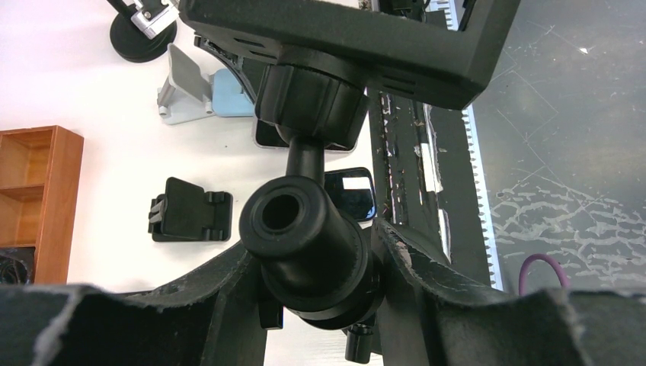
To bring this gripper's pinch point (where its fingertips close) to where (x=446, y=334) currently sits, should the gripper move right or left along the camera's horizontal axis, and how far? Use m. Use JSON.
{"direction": "right", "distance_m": 0.022}

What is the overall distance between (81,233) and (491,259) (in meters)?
0.580

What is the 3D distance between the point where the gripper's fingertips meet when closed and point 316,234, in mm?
84

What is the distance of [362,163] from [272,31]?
40.4 centimetres

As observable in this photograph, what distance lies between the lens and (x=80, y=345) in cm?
3.5

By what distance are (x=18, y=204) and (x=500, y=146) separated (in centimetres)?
71.4

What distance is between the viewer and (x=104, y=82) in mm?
545

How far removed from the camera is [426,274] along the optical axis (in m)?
0.084

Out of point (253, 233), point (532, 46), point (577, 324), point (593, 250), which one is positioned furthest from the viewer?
point (532, 46)

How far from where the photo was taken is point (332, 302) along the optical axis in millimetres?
81

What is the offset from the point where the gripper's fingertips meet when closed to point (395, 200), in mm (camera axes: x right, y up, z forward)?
(95, -4, 302)

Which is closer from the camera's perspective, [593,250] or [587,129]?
[593,250]

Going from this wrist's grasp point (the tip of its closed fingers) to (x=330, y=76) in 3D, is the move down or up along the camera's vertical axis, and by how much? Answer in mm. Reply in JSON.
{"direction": "up", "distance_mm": 42}

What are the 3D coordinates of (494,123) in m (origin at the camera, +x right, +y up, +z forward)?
(0.234, 0.086, 0.461)

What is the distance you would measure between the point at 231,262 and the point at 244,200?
39.0cm

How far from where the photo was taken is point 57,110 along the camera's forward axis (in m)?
0.541

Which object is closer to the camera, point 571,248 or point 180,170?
point 571,248

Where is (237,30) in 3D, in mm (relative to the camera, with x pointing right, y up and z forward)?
(-20, 34, 72)

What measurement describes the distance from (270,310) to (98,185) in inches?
20.20

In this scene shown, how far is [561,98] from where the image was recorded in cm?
46.0

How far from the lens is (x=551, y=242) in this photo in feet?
1.367

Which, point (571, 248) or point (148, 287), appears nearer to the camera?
point (571, 248)

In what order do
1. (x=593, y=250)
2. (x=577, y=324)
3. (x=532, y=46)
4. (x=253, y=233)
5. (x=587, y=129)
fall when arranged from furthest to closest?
(x=532, y=46) > (x=587, y=129) > (x=593, y=250) > (x=253, y=233) > (x=577, y=324)

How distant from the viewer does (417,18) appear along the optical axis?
1.670ft

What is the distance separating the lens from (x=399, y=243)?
11.0 cm

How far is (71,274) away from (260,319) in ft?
1.679

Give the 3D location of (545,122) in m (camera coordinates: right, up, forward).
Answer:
(0.302, 0.086, 0.454)
